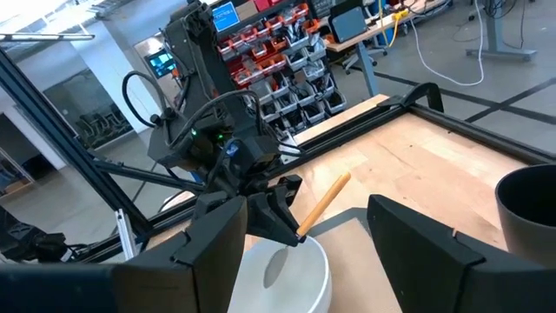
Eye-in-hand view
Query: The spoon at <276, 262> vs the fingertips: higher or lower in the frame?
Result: Lower.
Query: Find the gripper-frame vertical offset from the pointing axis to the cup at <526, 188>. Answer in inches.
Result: 2 in down.
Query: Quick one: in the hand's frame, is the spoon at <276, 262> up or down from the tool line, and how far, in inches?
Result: 9 in down.
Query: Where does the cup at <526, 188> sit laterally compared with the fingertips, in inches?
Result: 8 in right.
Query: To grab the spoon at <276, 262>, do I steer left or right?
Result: Left.
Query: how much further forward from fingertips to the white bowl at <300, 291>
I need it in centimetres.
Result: 20 cm.
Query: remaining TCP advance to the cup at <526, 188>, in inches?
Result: 5 in.
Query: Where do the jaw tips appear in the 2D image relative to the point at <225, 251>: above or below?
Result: Above.
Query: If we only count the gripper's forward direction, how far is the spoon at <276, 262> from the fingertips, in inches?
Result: 9 in.
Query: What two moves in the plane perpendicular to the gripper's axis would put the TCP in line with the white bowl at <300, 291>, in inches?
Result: 1 in right, 10 in down.
